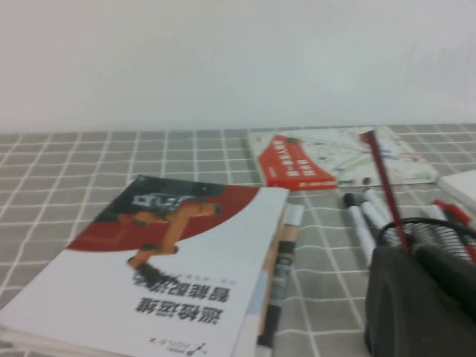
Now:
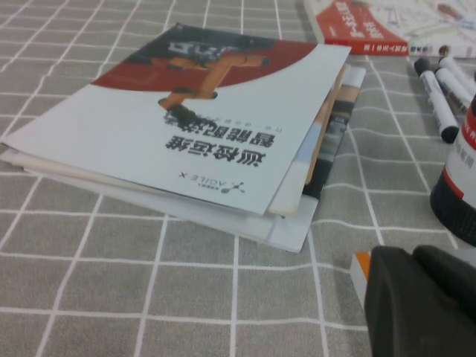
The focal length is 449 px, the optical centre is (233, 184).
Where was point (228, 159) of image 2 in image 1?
[191, 318]
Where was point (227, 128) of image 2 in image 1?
[188, 284]
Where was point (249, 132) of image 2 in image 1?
[208, 287]
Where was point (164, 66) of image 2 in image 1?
[130, 222]
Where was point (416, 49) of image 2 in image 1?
[343, 182]
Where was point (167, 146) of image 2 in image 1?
[137, 309]
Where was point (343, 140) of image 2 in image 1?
[288, 282]
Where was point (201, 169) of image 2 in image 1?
[168, 332]
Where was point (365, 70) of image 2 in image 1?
[302, 207]
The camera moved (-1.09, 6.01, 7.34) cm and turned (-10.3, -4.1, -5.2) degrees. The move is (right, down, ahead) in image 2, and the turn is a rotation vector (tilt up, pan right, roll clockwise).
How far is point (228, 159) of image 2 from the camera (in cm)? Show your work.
Match in image 1: (191, 318)
Lens distortion: small
Corrected for the turn = (191, 318) rotated by (10.3, 4.1, 5.2) degrees = (216, 231)
Shift in y = 231 - 159 = 72 px
Pixels from centre = 231 - 184 = 47 px
Depth = (focal length * move down - pixels from centre * move ahead) / shift = (449 * 6.01 - 47 * 7.34) / 72 = (2698.49 - 344.98) / 72 = 2353.51 / 72 = 32.7 cm
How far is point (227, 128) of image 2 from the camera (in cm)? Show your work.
Match in image 1: (188, 284)
Lens distortion: small
Corrected for the turn = (188, 284) rotated by (10.3, 4.1, 5.2) degrees = (216, 199)
Shift in y = 199 - 128 = 71 px
Pixels from centre = 199 - 184 = 15 px
Depth = (focal length * move down - pixels from centre * move ahead) / shift = (449 * 6.01 - 15 * 7.34) / 71 = (2698.49 - 110.1) / 71 = 2588.39 / 71 = 36.5 cm
